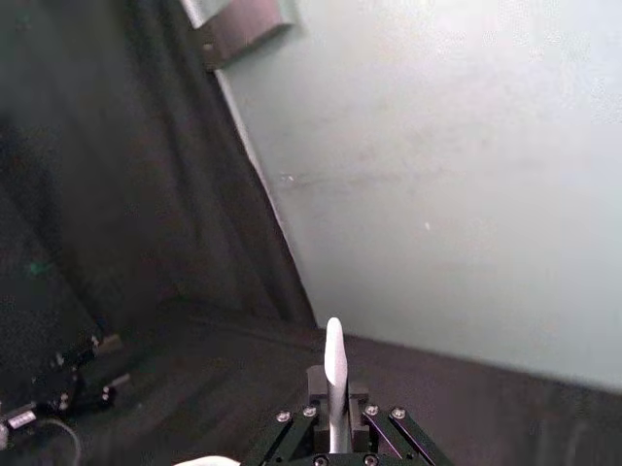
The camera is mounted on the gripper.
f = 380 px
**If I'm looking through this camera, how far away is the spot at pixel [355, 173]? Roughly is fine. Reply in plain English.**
About 797 mm from the camera.

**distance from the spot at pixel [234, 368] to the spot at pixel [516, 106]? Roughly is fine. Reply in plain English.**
That's roughly 569 mm.

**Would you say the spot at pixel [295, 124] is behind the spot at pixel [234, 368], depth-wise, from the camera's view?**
yes

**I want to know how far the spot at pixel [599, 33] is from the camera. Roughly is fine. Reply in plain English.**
It's 470 mm away.

